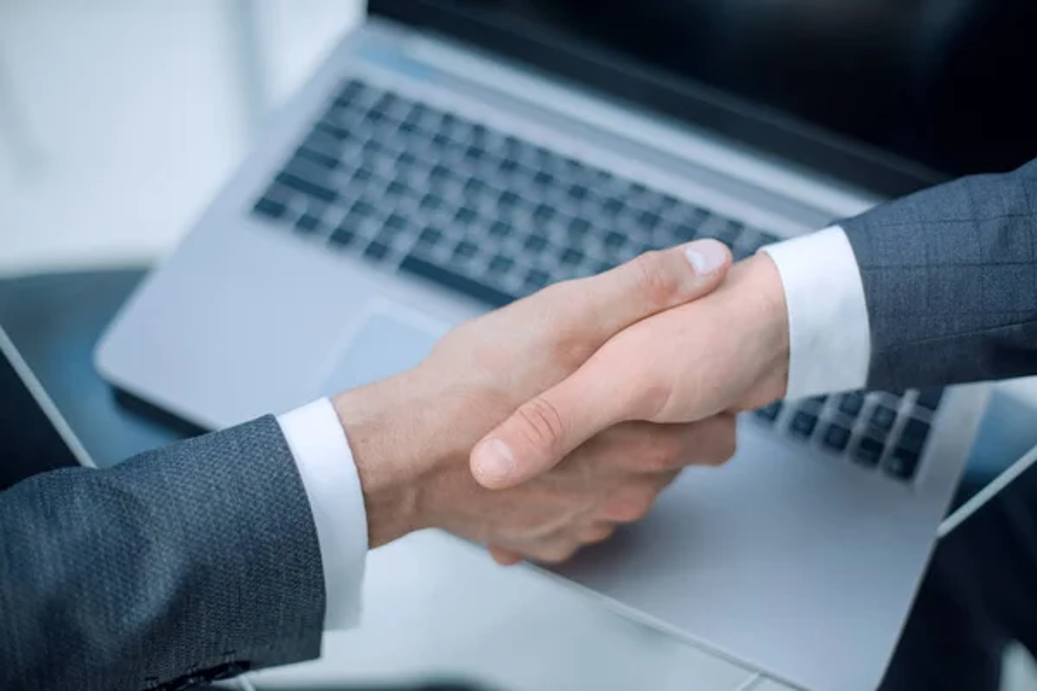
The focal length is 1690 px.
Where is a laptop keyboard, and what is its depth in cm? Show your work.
Location: (522, 230)
Opposite edges: (305, 137), (927, 417)
Span in pixels = √((927 − 305)² + (417 − 137)²) = 682 px
Real span ≈ 26.0 cm
Depth = focal length × real span ÷ span in pixels = 1690 × 26.0 ÷ 682 = 64.4 cm
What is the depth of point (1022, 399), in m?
0.644
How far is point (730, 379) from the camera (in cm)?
59.0
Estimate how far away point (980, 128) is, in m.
0.609
